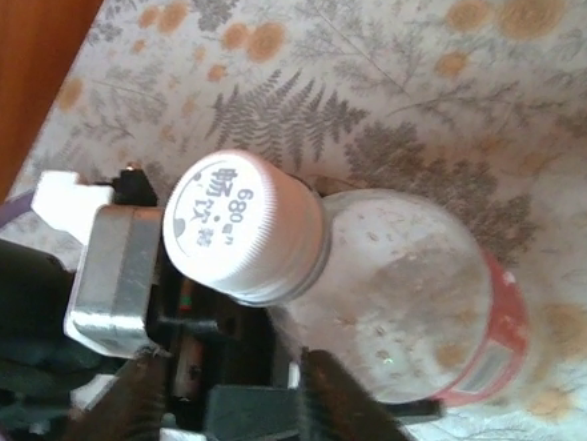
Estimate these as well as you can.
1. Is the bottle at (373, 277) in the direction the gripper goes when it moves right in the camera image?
yes
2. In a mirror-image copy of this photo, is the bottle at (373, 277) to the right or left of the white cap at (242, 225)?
left
